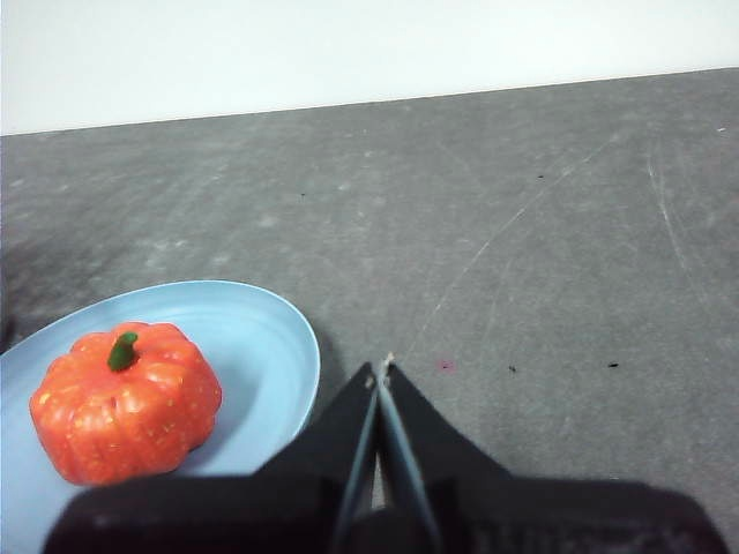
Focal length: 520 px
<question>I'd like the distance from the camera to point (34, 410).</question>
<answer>9 inches or so.</answer>
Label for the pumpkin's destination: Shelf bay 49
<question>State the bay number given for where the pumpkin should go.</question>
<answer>The pumpkin should go to bay 49.</answer>
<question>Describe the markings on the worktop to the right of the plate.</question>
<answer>Thin pale scratches and small dark specks</answer>
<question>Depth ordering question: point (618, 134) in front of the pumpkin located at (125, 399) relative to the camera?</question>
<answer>No.</answer>
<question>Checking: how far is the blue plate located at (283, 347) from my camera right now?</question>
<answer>Around 12 inches.</answer>
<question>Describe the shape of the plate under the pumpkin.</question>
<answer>Round</answer>
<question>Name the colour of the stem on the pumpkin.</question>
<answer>Dark green</answer>
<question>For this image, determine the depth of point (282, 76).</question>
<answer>29 inches.</answer>
